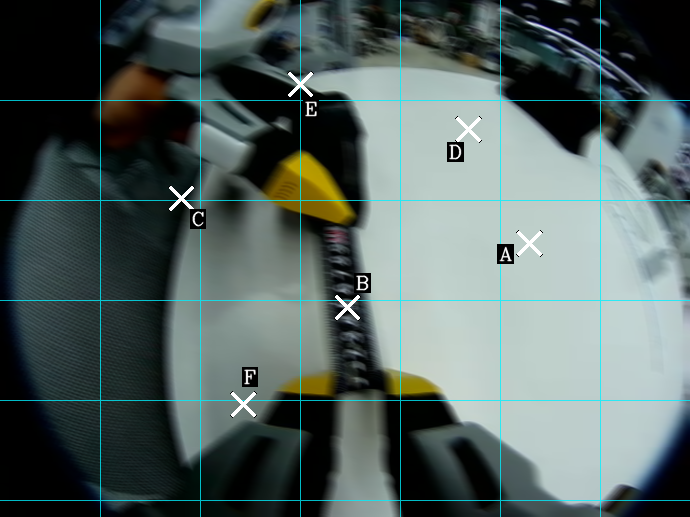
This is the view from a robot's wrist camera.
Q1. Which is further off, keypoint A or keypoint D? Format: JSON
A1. {"estimate": "keypoint D"}

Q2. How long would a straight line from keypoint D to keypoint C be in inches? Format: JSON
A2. {"estimate_in": 14.3}

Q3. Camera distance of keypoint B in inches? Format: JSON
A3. {"estimate_in": 5.0}

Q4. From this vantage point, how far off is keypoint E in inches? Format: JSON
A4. {"estimate_in": 5.7}

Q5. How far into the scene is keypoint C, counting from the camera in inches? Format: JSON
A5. {"estimate_in": 8.0}

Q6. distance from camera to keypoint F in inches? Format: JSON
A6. {"estimate_in": 4.6}

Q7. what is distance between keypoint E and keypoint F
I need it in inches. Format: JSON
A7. {"estimate_in": 9.6}

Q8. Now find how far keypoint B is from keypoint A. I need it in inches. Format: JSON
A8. {"estimate_in": 6.4}

